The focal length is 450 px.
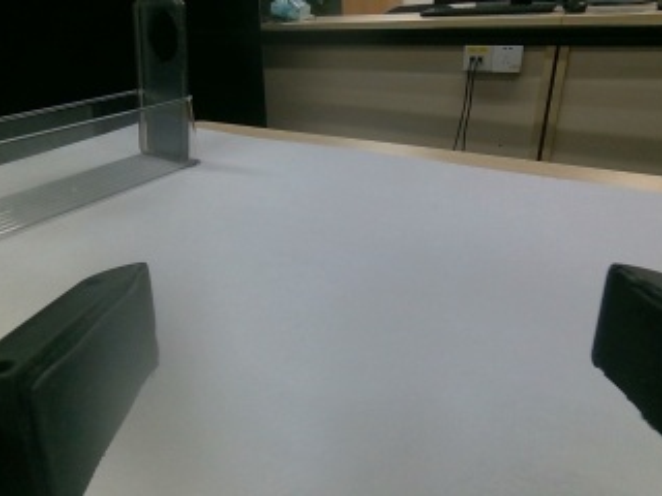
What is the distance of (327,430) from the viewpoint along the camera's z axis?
0.19 m

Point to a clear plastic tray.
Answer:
(21, 197)

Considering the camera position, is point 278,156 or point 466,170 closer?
point 466,170

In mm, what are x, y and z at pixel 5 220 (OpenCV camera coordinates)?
(-264, -23, 362)

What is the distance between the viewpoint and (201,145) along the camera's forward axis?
0.56 meters

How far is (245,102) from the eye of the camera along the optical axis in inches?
58.83

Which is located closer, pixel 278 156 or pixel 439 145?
pixel 278 156

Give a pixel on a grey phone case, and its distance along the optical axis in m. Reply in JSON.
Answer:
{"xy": [164, 77], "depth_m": 0.470}

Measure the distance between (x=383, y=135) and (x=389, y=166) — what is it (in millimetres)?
1256

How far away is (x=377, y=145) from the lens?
587 millimetres

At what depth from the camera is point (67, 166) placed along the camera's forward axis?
0.39m

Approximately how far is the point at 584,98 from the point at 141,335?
154.5 centimetres

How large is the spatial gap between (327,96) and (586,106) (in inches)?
34.45

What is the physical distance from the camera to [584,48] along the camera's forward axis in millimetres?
1274

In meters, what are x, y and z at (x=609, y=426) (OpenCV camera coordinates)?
(0.113, 0.073, 0.180)

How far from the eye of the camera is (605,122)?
133.1 cm

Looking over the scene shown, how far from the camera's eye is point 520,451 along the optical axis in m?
0.17

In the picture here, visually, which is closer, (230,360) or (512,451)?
(512,451)

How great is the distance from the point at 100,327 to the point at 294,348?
0.17 m
